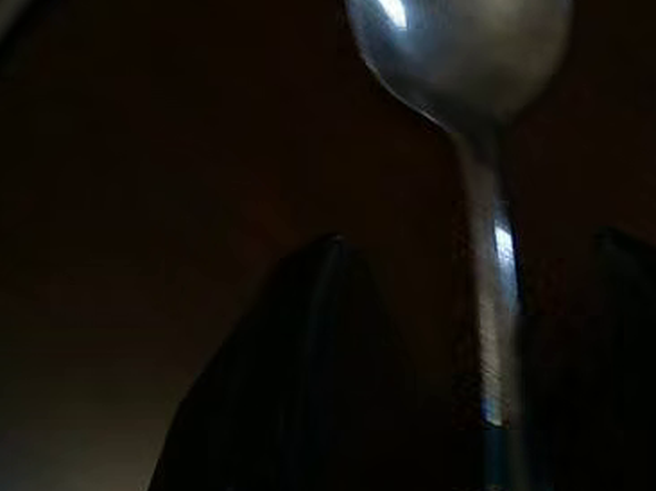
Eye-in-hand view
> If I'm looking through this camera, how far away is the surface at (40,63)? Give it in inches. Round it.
about 5 in
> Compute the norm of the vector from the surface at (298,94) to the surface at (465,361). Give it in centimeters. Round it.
about 5 cm
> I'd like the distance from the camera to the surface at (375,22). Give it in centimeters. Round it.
about 11 cm
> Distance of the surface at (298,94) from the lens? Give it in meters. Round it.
about 0.13 m
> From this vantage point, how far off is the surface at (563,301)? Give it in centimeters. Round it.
about 10 cm
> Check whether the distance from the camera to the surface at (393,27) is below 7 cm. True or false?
false
